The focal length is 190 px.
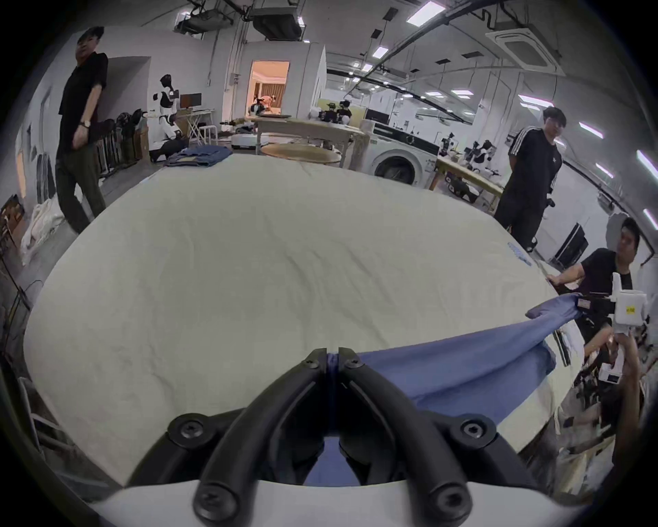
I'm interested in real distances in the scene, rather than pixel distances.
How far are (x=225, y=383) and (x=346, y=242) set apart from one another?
1.121 feet

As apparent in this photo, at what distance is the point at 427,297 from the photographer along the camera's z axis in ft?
1.13

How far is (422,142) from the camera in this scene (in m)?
1.19

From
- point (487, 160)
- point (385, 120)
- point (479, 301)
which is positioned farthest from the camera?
point (385, 120)

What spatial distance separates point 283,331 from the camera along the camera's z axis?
0.796 feet

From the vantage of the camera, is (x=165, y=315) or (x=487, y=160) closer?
(x=165, y=315)

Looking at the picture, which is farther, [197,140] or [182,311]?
[197,140]

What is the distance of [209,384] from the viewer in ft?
0.55

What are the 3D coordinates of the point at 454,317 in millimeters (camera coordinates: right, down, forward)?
(241, 103, 319)

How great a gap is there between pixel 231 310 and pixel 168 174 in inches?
27.27

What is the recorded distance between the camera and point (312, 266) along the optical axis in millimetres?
342

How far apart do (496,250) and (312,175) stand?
2.739 ft

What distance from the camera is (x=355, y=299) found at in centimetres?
30.7

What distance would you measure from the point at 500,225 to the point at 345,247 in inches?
51.66

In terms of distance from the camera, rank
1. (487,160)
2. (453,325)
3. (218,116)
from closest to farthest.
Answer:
(453,325) → (487,160) → (218,116)

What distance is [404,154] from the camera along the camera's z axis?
1272mm

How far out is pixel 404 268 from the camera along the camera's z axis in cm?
39.4

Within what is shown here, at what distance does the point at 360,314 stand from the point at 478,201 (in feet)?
16.34

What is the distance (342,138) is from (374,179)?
777 millimetres

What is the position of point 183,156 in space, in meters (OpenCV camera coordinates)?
(-0.627, -0.460, 0.599)

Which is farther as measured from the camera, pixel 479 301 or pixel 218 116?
pixel 218 116

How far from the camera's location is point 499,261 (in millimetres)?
562

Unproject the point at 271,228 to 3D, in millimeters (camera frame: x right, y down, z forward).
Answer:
(-123, -76, 398)
